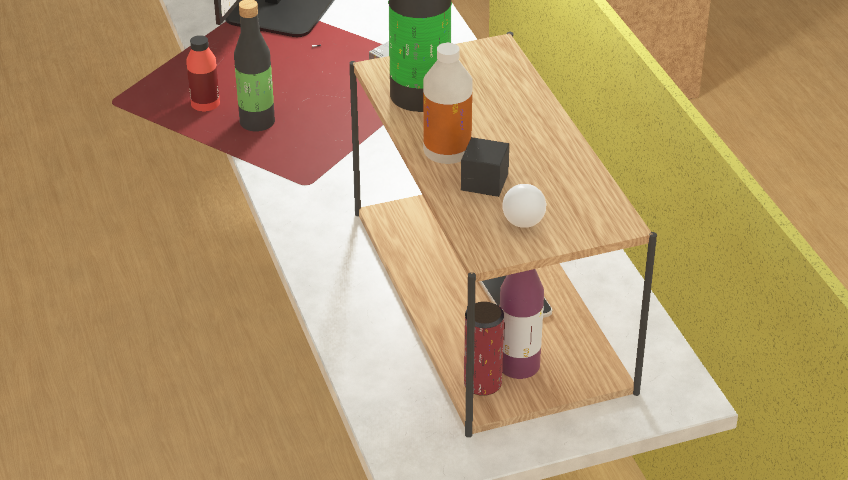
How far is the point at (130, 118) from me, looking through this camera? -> 4.19 metres
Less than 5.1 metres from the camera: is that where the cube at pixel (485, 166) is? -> yes
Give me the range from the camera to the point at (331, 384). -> 2.38 metres
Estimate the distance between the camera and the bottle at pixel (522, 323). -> 2.30 metres
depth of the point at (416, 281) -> 2.53 metres
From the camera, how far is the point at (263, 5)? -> 3.15 metres
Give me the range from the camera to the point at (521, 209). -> 2.15 metres
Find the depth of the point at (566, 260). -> 2.16 metres
